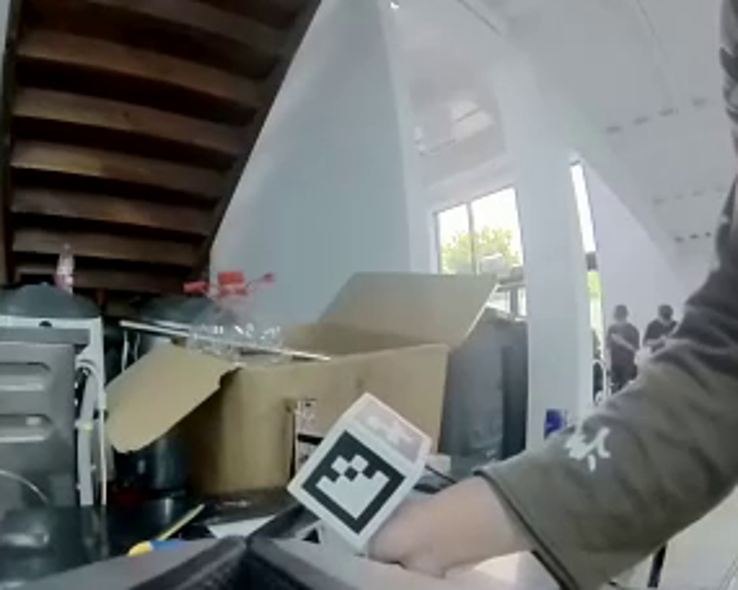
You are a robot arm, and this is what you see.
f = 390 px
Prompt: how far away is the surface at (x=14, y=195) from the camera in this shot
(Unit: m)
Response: 1.488

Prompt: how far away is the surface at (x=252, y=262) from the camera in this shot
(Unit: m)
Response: 2.192

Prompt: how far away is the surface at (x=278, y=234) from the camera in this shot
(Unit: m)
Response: 2.009

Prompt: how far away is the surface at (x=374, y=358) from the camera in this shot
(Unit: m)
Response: 0.845

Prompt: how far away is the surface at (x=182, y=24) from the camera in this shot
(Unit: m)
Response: 1.416

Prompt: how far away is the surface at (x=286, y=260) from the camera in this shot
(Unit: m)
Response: 1.938

